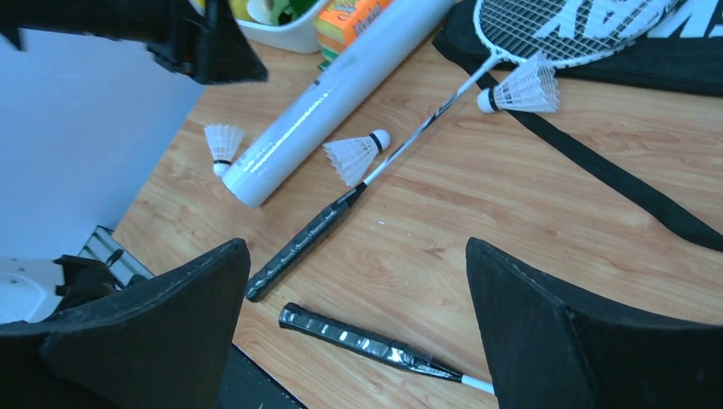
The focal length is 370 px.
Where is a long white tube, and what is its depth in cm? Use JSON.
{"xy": [400, 29], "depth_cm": 47.4}
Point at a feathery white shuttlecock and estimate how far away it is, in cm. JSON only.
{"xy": [352, 152], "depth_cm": 43.4}
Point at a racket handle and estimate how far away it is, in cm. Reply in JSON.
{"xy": [330, 216], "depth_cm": 43.5}
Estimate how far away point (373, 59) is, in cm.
47.3
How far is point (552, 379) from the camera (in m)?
0.082
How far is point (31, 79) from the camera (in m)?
0.585
